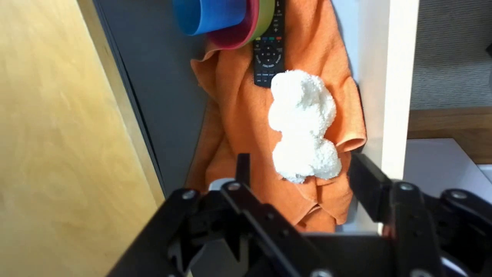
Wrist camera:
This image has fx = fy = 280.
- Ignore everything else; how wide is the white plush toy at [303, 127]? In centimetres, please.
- It's about 8.8 centimetres across.
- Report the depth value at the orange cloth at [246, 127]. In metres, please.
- It's 0.461 metres away.
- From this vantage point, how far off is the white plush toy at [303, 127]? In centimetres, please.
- I'd estimate 39.3 centimetres.
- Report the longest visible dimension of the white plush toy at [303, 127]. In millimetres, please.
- 150 millimetres, roughly.
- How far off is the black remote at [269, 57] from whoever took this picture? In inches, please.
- Looks like 16.4 inches.
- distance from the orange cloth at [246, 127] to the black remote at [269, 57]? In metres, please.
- It comes to 0.115 metres.
